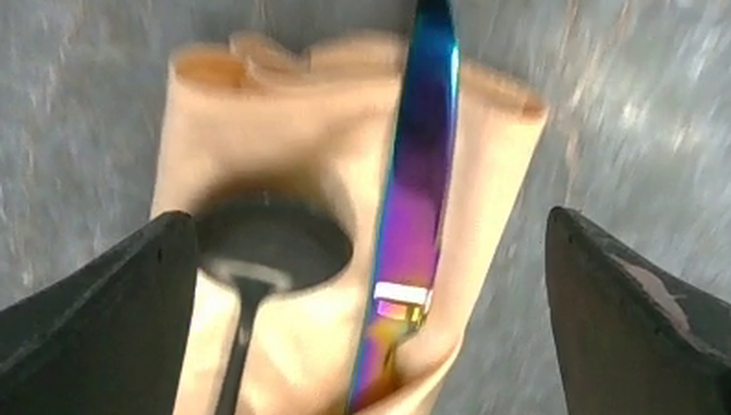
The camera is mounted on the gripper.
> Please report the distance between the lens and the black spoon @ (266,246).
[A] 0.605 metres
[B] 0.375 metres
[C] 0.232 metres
C
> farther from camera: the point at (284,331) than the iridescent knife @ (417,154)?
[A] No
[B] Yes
B
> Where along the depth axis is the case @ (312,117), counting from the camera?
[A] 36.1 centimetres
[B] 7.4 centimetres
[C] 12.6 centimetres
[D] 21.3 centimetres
D
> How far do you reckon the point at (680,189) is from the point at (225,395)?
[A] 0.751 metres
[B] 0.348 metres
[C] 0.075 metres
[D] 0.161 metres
D
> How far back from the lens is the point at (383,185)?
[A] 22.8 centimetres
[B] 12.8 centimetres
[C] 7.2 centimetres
A
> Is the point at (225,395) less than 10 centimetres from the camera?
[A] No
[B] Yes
A
